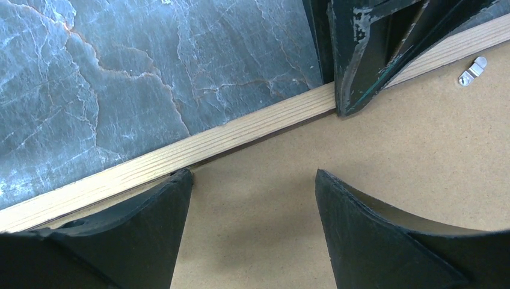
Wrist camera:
Is the small metal clip @ [471, 73] right of the gripper or left of it? Answer: right
Distance from the jaw tips to the small metal clip @ [471, 73] along the approach axis? Answer: approx. 0.056 metres
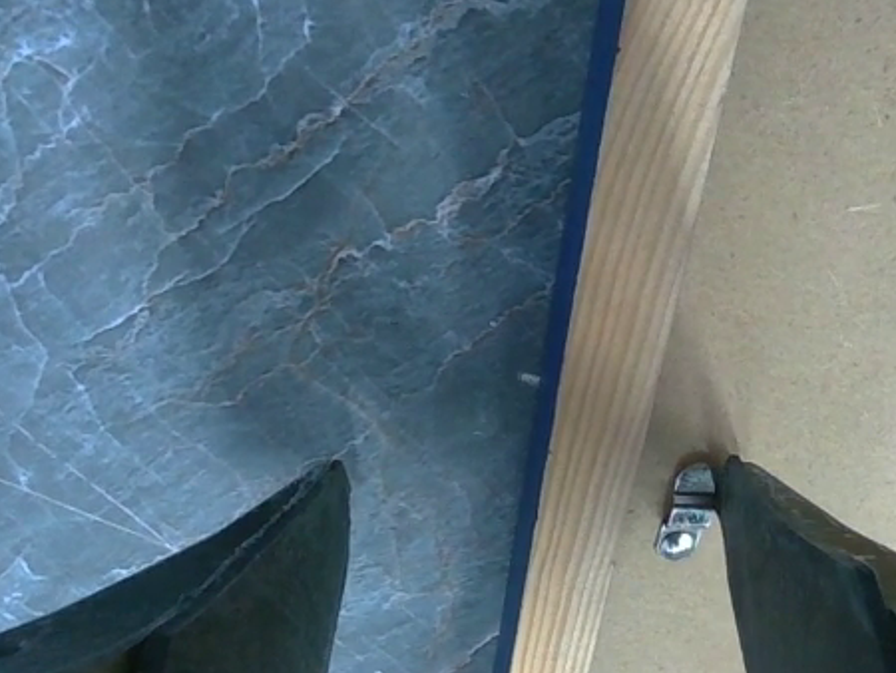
Is the small metal clip @ [689, 518] right of the gripper or left of it? Answer: right
